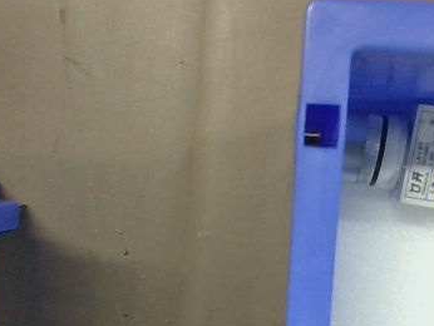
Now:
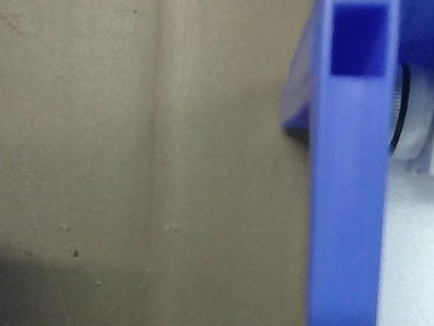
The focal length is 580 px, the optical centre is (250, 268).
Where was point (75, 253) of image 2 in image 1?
[126, 253]
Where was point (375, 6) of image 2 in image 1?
[332, 105]
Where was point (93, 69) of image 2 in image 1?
[147, 108]
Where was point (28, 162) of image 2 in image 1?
[92, 179]
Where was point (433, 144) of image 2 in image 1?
[403, 179]
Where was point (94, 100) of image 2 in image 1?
[146, 133]
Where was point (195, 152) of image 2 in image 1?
[224, 175]
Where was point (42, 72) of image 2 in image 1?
[106, 109]
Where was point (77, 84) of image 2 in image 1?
[133, 120]
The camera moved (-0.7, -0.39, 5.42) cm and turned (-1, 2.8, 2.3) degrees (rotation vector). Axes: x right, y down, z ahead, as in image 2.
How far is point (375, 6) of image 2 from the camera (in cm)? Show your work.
In image 1: (332, 105)
Lens distortion: small
Without the rotation = (332, 105) rotated by (1, -2.8, -2.3) degrees = (297, 92)
Parallax in y = 92 - 6 = 86 px
Pixels from centre = 92 - 268 = -176 px
Depth = (focal length × move down - pixels from centre × move ahead) / parallax = (580 × (-0.39) - (-176) × 5.42) / 86 = (-226.2 - (-953.92)) / 86 = 727.72 / 86 = 8.5 cm
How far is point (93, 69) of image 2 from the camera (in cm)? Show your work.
In image 1: (147, 108)
Lens distortion: small
Without the rotation = (147, 108) rotated by (1, -2.8, -2.3) degrees = (110, 100)
Parallax in y = 100 - 69 = 31 px
Pixels from centre = 100 - 268 = -168 px
Depth = (focal length × move down - pixels from centre × move ahead) / parallax = (580 × (-0.39) - (-168) × 5.42) / 31 = (-226.2 - (-910.56)) / 31 = 684.36 / 31 = 22.1 cm
